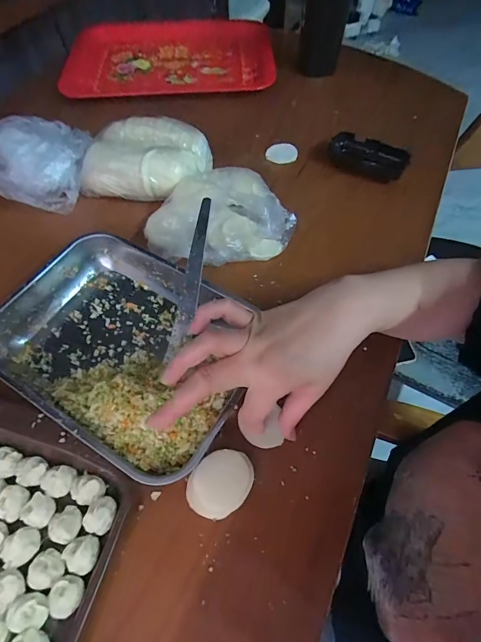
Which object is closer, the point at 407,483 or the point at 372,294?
the point at 372,294

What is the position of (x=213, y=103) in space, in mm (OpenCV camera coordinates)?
(-49, -401, 680)

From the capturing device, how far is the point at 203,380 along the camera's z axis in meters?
0.264

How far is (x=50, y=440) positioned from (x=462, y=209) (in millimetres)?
2078

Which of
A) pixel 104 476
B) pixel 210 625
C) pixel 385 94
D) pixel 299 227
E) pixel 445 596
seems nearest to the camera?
pixel 445 596

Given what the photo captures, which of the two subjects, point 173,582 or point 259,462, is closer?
point 173,582

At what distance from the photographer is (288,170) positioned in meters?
0.565

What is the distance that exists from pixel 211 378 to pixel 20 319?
24.6cm

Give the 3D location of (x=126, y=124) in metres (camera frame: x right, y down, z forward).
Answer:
(-0.158, -0.273, 0.513)

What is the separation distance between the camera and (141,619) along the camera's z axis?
10.66 inches

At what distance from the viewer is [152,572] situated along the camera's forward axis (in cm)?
28.7

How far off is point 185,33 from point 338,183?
2.028 feet

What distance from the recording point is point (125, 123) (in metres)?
0.513

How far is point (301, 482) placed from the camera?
32.2 centimetres

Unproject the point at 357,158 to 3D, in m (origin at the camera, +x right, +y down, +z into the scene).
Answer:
(0.172, -0.240, 0.545)

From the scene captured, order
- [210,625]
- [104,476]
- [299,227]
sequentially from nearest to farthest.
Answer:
[210,625] < [104,476] < [299,227]

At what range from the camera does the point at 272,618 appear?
274 millimetres

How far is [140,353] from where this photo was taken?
38.3cm

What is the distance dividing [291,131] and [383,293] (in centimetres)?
57.6

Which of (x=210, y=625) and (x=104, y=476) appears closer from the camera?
(x=210, y=625)

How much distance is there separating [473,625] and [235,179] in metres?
0.439

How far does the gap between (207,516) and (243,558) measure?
41 mm

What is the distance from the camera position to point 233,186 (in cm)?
42.8
